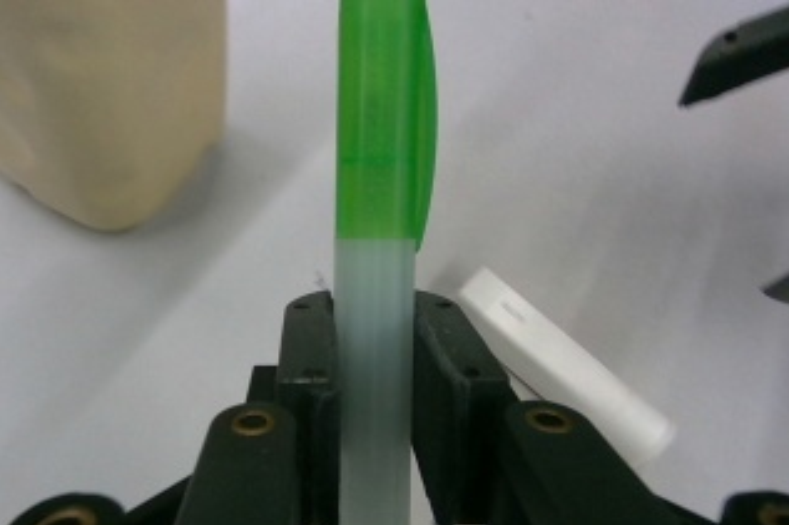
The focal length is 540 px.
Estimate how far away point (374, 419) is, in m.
0.09
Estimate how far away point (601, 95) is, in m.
0.30
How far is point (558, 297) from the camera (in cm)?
23.8
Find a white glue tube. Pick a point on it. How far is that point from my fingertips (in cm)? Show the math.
Where the fingertips would meet: pixel (369, 334), depth ~ 11.4 cm
White glue tube: pixel (548, 362), depth ~ 19.9 cm
Forward = object depth - fingertip depth = 19.9 - 11.4 = 8.5 cm
Right of the fingertips ~ 7.3 cm
Down from the fingertips ~ 1.6 cm
Total distance = sqrt(forward**2 + right**2 + down**2) = sqrt(8.5**2 + 7.3**2 + 1.6**2) = 11.3 cm
